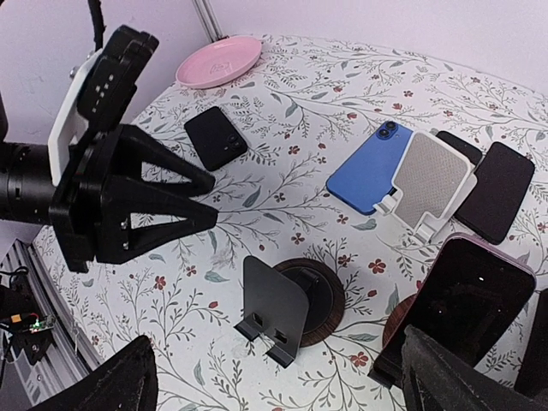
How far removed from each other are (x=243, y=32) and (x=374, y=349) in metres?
0.760

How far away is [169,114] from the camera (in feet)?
1.774

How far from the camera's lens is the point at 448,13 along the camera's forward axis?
36.7 cm

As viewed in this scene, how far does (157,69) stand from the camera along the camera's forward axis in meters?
0.646

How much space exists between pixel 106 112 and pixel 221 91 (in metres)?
0.449

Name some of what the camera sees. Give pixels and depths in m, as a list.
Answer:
- pink plate (220, 60): 0.609 m
- empty black phone stand (280, 315): 0.231 m

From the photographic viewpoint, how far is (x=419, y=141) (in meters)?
0.239

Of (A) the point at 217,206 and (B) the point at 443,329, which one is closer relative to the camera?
(B) the point at 443,329

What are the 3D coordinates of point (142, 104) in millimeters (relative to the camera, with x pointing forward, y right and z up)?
(654, -334, 249)

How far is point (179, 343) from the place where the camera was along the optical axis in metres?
0.285

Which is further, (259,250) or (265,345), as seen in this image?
(259,250)

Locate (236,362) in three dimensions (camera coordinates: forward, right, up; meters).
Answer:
(0.262, -0.039, -0.159)

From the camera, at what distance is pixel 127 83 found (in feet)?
0.389

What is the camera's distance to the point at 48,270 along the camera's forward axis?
0.397 m

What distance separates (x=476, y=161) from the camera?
11.96 inches

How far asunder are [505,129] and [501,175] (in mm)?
105

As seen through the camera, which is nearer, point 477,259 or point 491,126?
point 477,259

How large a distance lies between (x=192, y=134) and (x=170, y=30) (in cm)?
38.4
